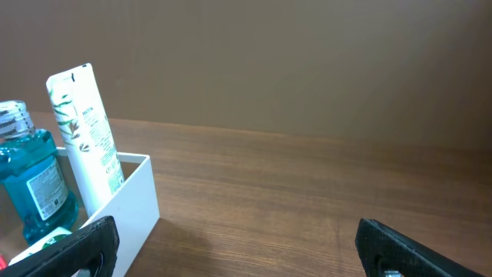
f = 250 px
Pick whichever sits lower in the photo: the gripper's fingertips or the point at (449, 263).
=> the point at (449, 263)
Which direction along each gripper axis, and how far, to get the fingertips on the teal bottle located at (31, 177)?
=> left by 9.0 in; down by 3.1 in; forward by 5.9 in
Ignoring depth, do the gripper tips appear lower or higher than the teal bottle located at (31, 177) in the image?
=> lower
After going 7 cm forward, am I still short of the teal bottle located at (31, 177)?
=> yes
